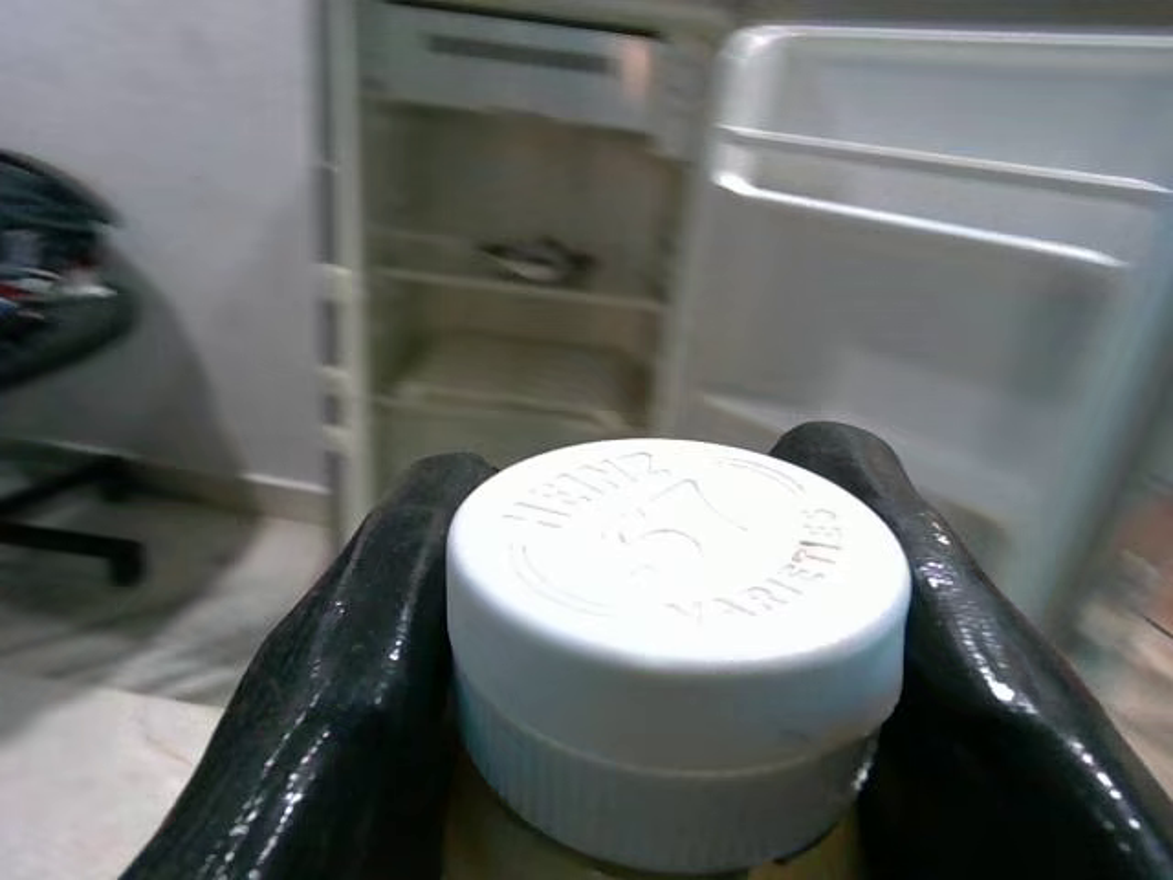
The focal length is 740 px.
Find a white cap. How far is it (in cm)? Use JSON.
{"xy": [679, 613], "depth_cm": 5.7}
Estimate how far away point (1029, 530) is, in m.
0.529
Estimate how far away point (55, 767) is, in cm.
93.1
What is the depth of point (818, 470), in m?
0.081
